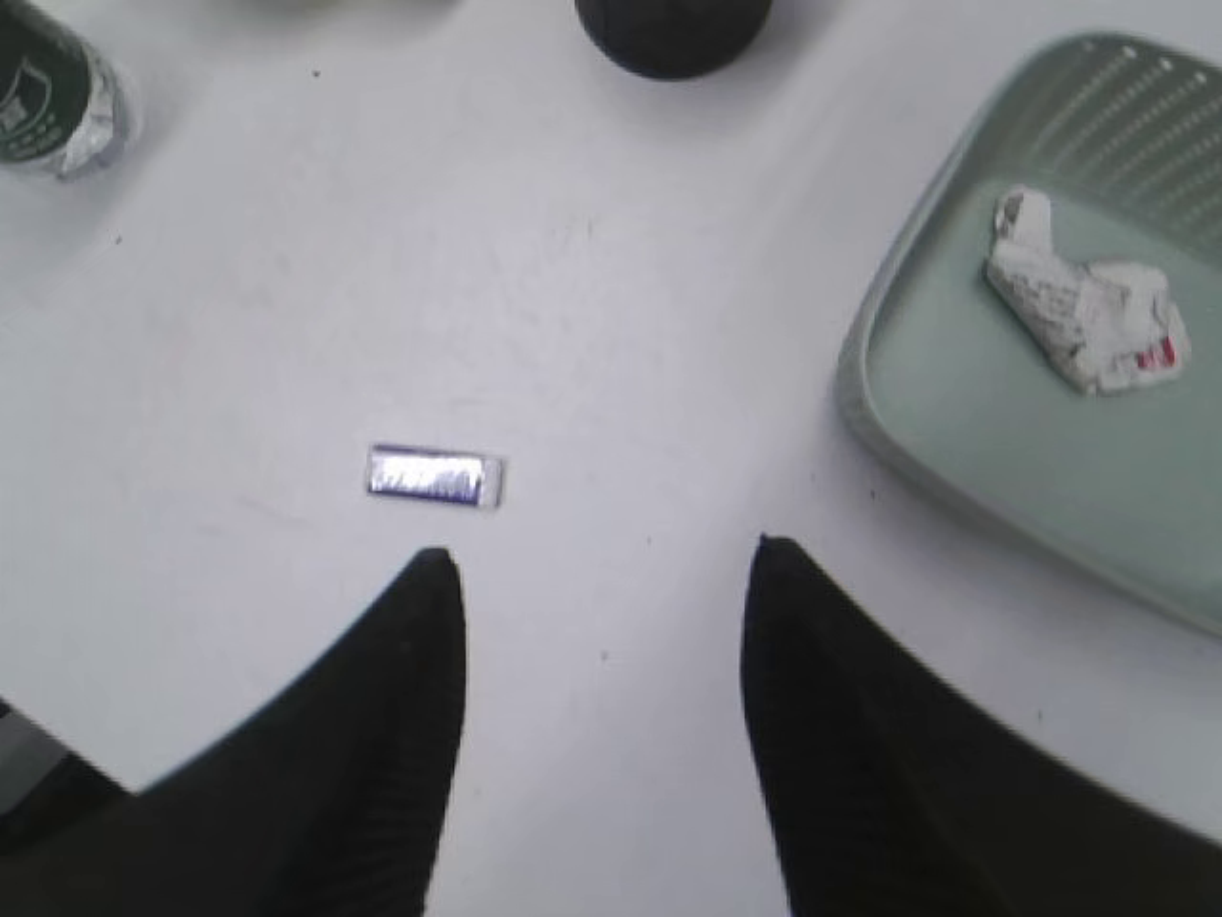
In this image, the depth of the crumpled waste paper is roughly 0.335 metres.
The longest visible dimension of the eraser is 0.053 metres.
A grasp on the eraser requires a jaw opening of about 0.019 metres.
From where the picture was taken, the eraser is about 0.363 metres away.
